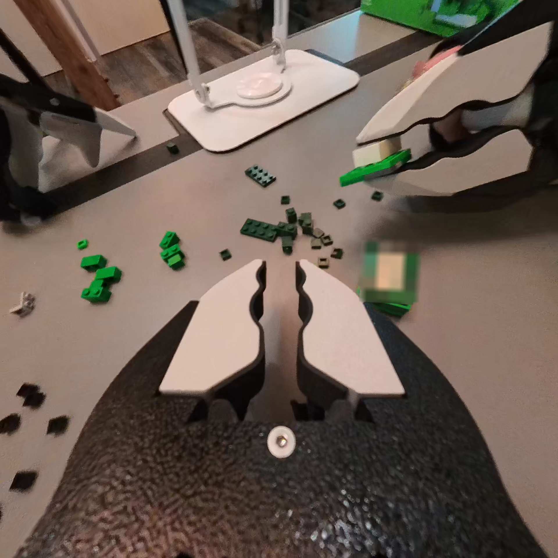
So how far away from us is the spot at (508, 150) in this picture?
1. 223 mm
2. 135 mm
2.

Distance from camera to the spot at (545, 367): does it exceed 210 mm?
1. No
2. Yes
1.

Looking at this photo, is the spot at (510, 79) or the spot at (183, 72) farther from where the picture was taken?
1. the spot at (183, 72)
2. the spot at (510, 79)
1.

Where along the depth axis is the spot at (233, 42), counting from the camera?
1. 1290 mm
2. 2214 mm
2.

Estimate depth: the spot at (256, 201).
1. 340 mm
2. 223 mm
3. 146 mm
2.

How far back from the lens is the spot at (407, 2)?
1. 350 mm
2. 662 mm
1.

